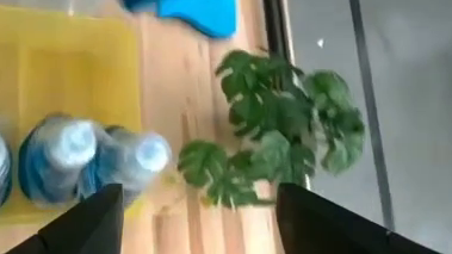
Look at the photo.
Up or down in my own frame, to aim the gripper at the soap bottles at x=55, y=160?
down
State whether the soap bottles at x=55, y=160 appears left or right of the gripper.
left
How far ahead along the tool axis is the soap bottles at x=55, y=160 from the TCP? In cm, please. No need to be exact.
11 centimetres
